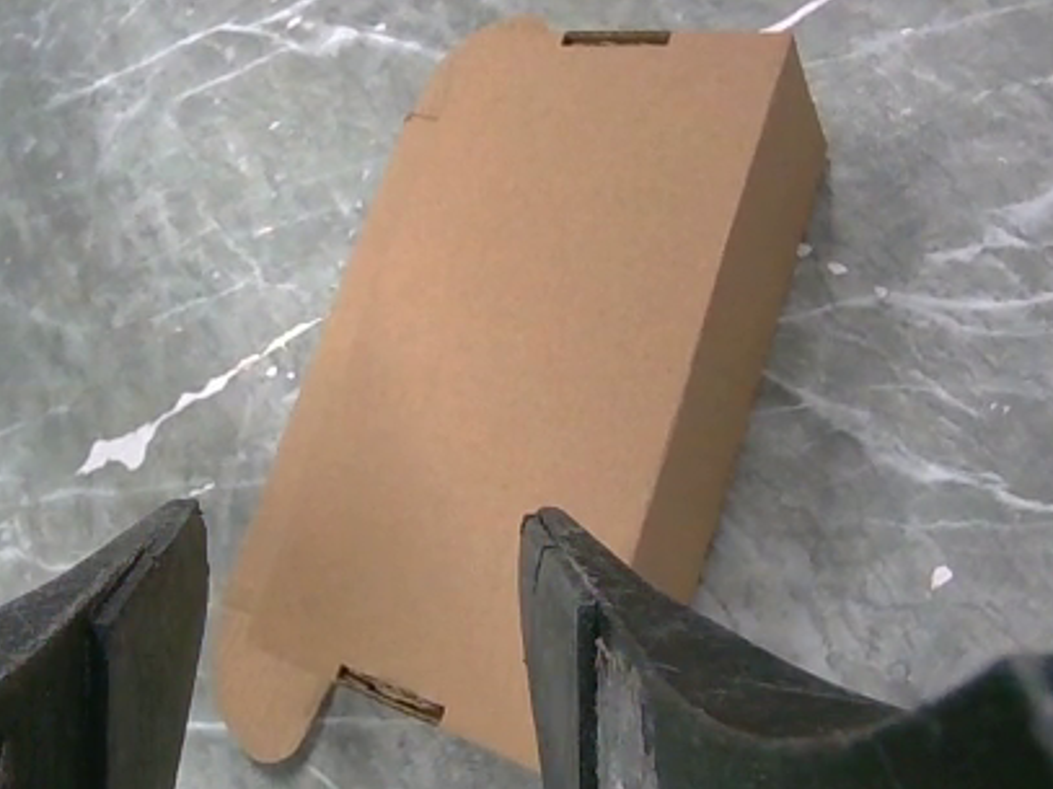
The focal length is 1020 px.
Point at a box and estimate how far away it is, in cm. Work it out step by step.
Location: (552, 322)
Opposite edges: (415, 716), (656, 33)
Span in the image = √((656 - 415)² + (716 - 33)²) = 724 px
Physical span ≈ 17.9 cm
Depth = focal length · physical span / span in the image = 1020 · 17.9 / 724 = 25.2 cm
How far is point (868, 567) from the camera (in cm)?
24.3
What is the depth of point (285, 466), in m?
0.329
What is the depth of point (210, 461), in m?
0.356
